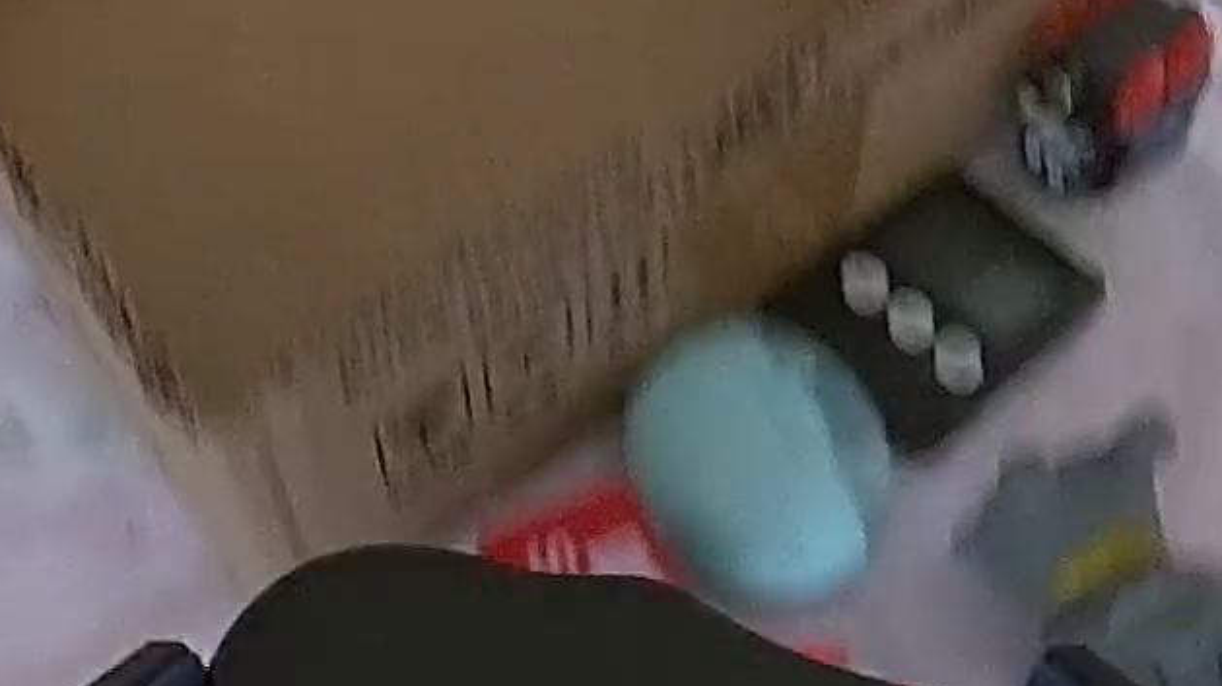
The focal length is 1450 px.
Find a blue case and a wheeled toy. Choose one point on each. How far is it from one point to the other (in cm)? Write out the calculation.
Blue case: at (750, 467), depth ≈ 27.8 cm
Wheeled toy: at (1116, 78), depth ≈ 31.1 cm
Difference across the image ≈ 12.0 cm
Depth difference = 31.1 − 27.8 = 3.3 cm
Total distance = √(difference across the image² + depth difference²) = √(12.0² + 3.3²) = 12.4 cm
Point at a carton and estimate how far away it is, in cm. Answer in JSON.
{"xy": [445, 68], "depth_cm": 35.2}
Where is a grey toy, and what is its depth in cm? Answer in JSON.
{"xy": [1145, 593], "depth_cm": 24.2}
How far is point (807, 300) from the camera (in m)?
0.32
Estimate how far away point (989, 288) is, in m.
0.32
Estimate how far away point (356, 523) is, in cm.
26.0
